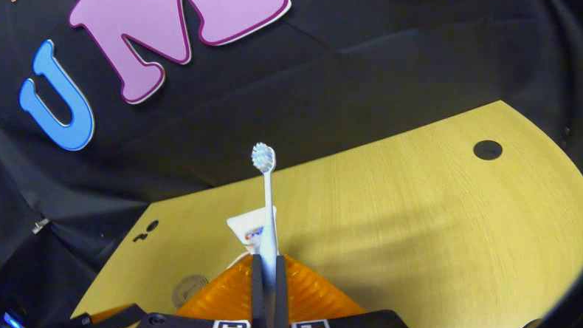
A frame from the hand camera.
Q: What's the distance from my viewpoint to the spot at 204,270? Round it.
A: approx. 37 centimetres
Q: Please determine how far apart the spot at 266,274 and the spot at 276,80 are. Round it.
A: approx. 32 centimetres
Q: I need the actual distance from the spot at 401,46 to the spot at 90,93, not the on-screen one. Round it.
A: approx. 60 centimetres
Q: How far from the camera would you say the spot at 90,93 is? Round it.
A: approx. 34 centimetres
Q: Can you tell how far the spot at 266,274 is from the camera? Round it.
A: approx. 12 centimetres
